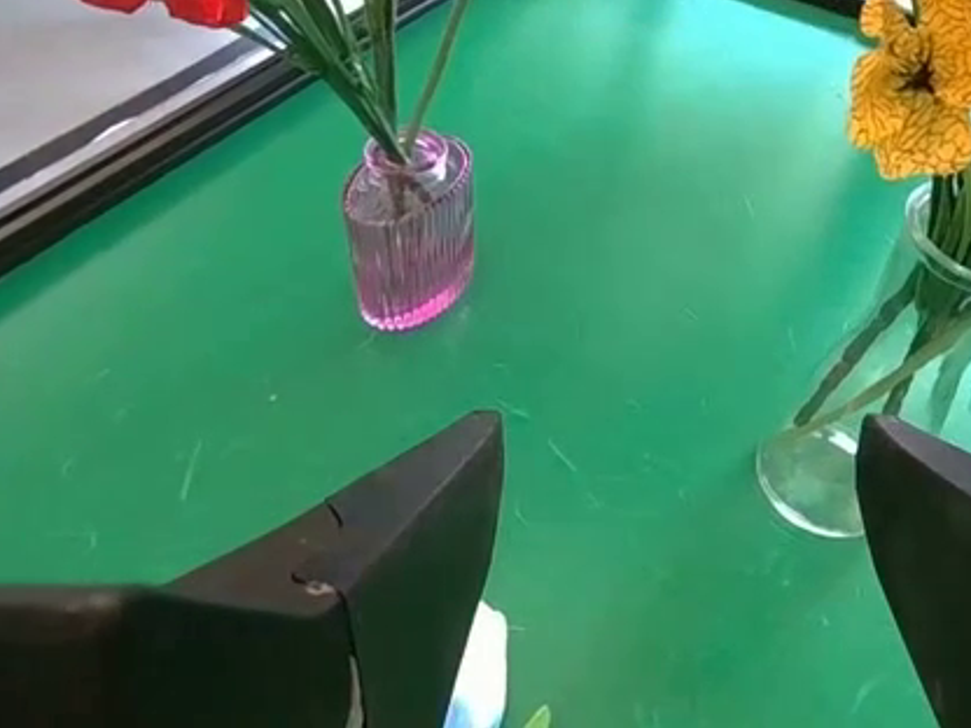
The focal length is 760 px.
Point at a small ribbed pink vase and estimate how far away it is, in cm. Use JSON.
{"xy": [407, 204], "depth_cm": 31.5}
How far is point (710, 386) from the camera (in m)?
0.351
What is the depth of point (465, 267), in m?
0.365
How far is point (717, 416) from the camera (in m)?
0.340
